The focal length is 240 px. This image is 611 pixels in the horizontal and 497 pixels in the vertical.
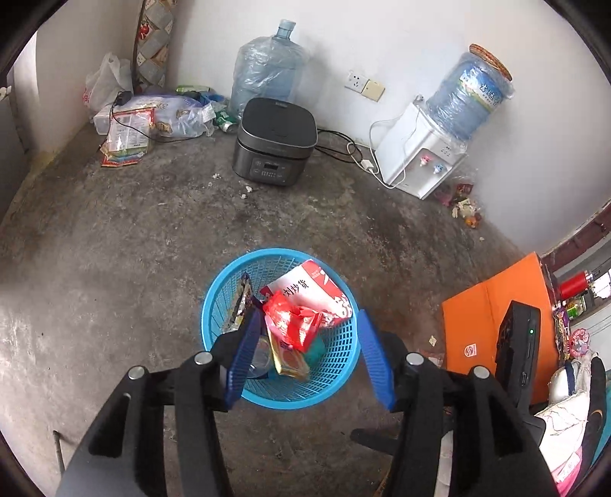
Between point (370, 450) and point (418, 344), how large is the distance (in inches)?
14.89

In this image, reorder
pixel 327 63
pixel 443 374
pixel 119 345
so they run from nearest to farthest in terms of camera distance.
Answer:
pixel 443 374
pixel 119 345
pixel 327 63

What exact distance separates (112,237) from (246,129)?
1.564ft

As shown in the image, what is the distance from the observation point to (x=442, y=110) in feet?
2.285

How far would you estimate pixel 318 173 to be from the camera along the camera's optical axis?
2.863 ft

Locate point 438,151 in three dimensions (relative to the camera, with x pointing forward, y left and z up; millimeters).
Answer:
(807, -563, 448)

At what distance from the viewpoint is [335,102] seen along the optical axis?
3.082 ft

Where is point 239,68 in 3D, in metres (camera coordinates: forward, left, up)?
(0.651, 0.251, 0.713)

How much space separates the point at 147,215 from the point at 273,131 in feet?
1.413

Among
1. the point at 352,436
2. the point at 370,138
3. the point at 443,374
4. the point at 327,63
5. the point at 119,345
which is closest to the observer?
the point at 443,374

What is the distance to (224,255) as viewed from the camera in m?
0.590

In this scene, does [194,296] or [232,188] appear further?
[232,188]

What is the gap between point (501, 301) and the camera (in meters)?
0.547

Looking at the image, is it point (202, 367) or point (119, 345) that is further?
point (119, 345)

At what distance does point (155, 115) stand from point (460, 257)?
149.3cm

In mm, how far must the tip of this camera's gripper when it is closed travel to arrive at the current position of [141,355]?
498

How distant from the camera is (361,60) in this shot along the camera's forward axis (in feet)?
2.417

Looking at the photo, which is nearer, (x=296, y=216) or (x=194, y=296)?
(x=194, y=296)

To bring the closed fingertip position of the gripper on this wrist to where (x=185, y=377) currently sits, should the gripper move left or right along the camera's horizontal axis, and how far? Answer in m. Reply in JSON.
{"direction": "left", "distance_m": 0.039}

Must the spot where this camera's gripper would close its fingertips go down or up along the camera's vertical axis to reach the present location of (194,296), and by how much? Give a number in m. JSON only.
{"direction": "down", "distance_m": 0.060}

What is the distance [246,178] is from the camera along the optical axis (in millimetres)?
697

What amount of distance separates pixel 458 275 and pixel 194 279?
42.38 inches

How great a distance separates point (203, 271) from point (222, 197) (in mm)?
247

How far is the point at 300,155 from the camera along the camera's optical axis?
62.3cm

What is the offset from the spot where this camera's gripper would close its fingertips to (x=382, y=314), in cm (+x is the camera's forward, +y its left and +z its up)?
(55.4, -23.7, -14.2)

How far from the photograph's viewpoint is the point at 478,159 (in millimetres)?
1026

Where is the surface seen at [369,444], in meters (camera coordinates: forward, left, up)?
(0.417, -0.153, -0.448)
